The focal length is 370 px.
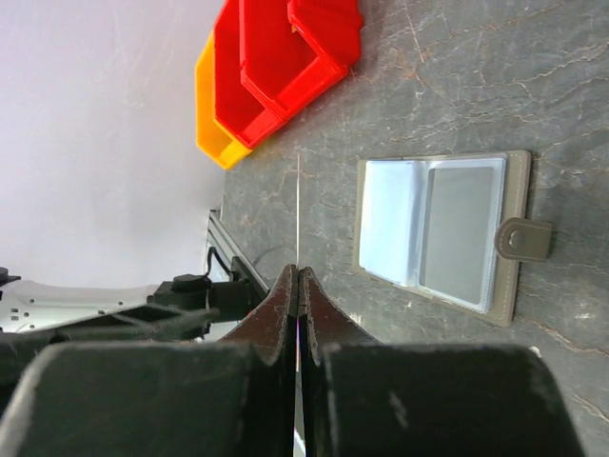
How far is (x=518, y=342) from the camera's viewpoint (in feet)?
0.716

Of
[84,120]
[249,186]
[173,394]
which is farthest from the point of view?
[84,120]

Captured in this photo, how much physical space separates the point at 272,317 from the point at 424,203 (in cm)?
20.3

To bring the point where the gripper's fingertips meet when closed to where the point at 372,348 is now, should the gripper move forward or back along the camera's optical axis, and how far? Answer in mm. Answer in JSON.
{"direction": "back", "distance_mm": 115}

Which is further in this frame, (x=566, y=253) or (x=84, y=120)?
(x=84, y=120)

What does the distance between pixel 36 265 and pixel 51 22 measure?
437mm

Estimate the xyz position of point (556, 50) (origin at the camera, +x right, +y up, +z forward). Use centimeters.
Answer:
(13.7, 9.7, 20.0)

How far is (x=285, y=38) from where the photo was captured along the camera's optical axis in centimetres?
43.1

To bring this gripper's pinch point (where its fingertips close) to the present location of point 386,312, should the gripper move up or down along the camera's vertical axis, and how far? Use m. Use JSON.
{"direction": "down", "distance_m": 0.053}

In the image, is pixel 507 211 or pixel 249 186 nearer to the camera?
pixel 507 211

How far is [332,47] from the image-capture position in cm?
32.5

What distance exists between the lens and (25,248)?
69.9 centimetres

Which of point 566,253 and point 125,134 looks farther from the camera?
point 125,134

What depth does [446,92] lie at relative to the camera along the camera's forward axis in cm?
26.4

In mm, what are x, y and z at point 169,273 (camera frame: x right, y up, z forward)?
(-305, -100, 854)

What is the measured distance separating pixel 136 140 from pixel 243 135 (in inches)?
12.54

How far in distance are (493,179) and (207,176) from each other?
26.70 inches

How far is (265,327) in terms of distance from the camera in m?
0.087

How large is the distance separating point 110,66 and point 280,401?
2.504 feet

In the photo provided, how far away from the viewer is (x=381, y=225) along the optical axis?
311 mm

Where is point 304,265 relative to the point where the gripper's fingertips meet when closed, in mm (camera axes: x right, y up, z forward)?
(5, -25, 301)

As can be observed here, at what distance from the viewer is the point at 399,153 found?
30.7 cm

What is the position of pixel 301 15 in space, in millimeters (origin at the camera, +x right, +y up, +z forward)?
(-1, 179, 309)

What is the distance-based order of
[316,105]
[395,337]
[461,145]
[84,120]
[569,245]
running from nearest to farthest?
[569,245], [461,145], [395,337], [316,105], [84,120]

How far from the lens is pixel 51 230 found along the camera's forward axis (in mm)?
711

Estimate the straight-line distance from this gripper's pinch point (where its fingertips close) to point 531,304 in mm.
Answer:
148

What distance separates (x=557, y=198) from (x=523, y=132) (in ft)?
0.142
